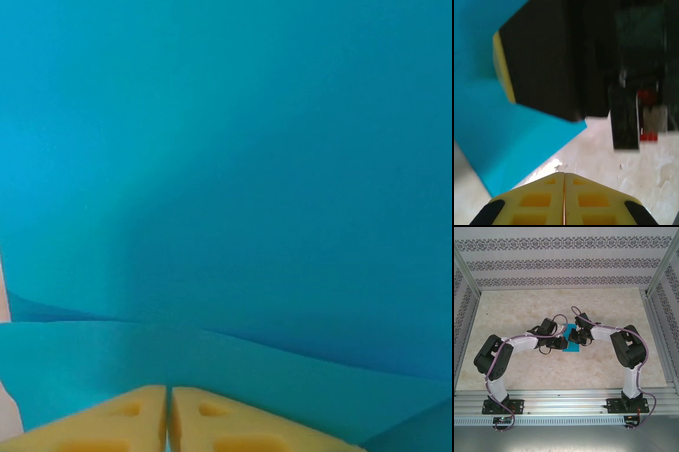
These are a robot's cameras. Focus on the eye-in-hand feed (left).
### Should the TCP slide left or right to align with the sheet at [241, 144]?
Right, no doubt.

